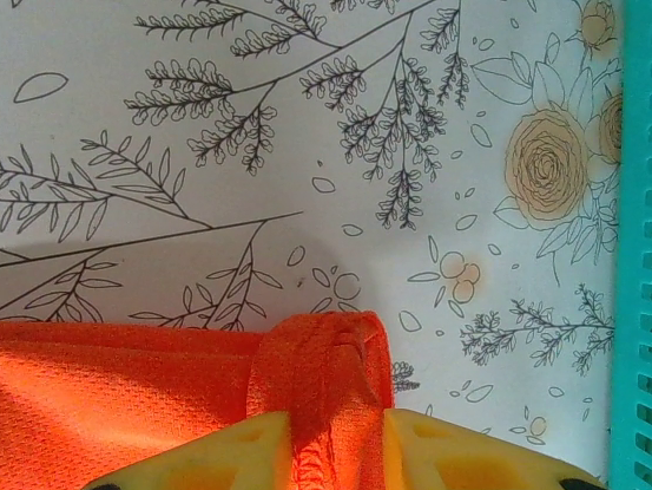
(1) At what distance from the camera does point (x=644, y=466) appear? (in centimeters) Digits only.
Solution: 15.8
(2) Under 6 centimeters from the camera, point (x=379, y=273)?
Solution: nope
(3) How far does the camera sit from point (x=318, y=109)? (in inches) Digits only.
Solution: 4.9
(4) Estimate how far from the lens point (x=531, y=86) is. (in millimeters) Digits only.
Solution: 153
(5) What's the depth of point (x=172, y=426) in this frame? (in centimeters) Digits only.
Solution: 10.0
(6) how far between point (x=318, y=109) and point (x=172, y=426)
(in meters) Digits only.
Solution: 0.086
